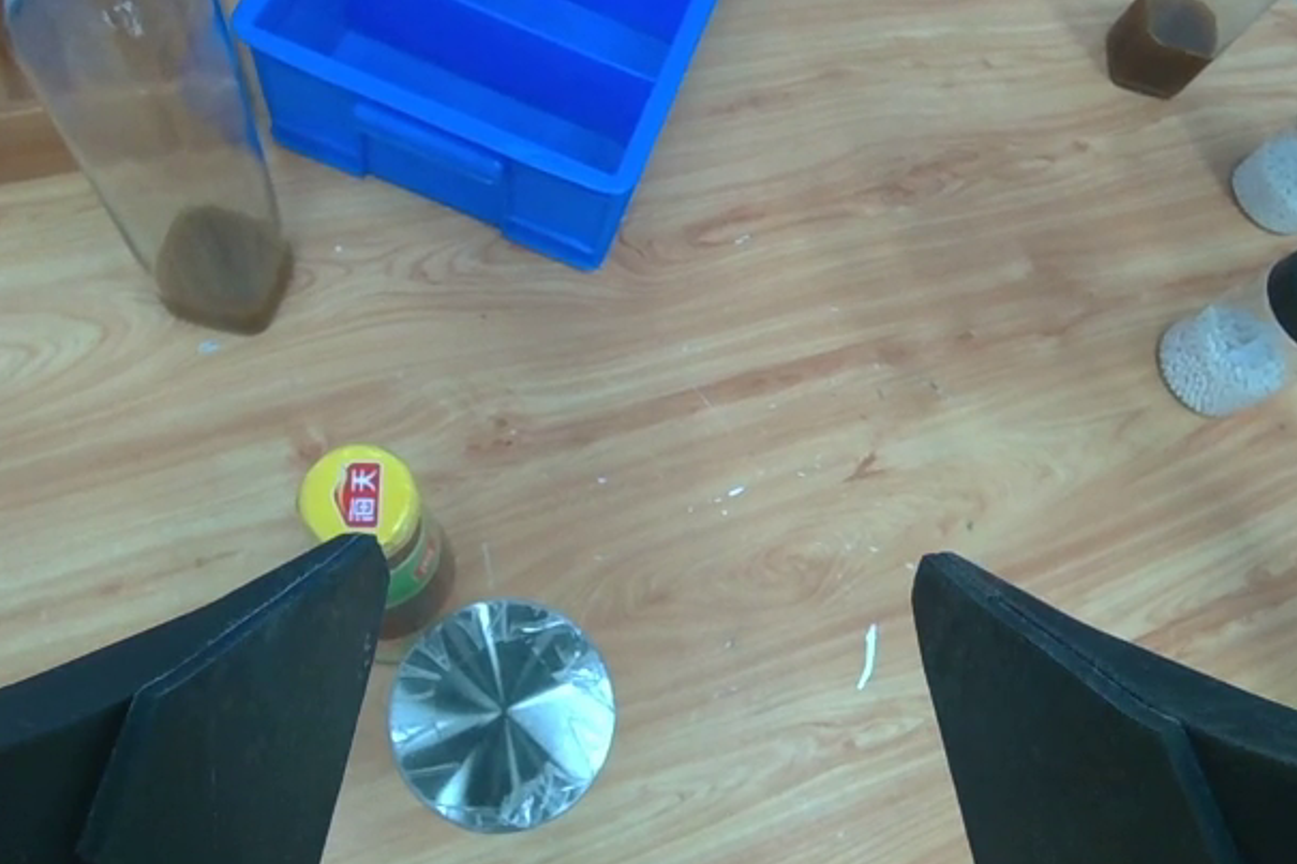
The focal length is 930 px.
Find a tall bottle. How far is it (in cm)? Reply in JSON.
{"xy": [118, 28], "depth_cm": 28.3}
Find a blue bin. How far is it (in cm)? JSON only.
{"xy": [470, 50], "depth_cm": 50.3}
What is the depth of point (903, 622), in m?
0.477
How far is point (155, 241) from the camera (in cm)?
37.7
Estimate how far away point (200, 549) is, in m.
0.422
